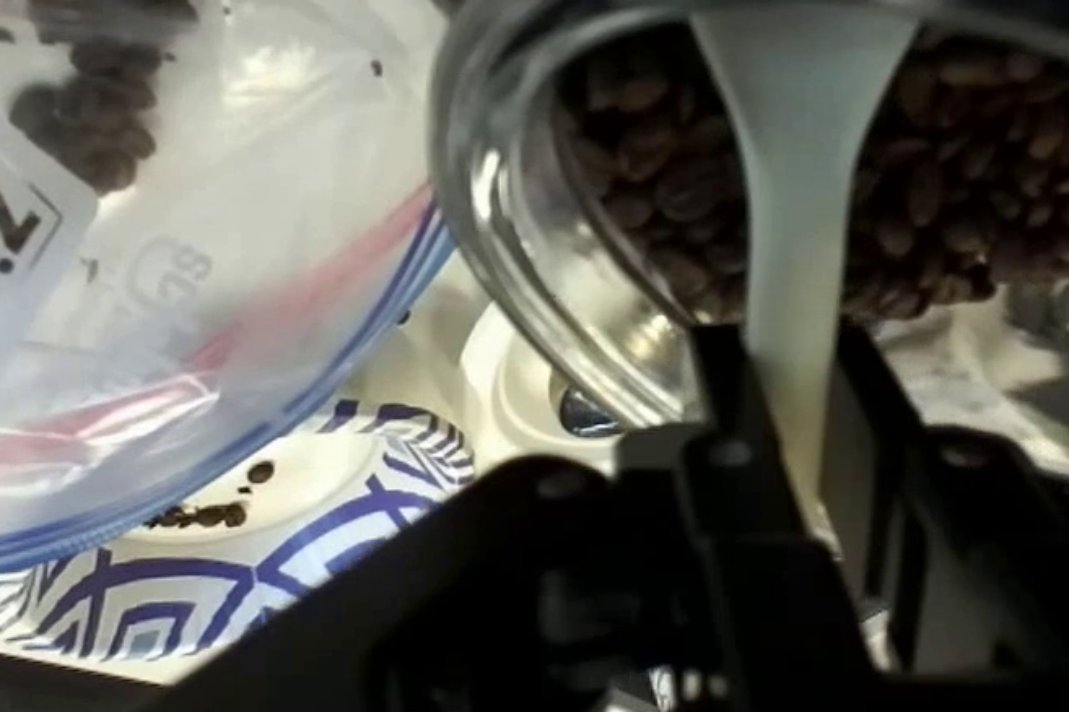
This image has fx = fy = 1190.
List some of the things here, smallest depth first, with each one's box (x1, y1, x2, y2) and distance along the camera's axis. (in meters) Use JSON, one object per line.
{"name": "brown coffee bean", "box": [654, 154, 740, 223], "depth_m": 0.173}
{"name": "brown coffee bean", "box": [604, 190, 654, 232], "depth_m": 0.175}
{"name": "brown coffee bean", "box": [895, 63, 937, 127], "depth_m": 0.182}
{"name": "brown coffee bean", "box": [1027, 104, 1067, 161], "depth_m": 0.190}
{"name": "brown coffee bean", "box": [906, 163, 945, 228], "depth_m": 0.192}

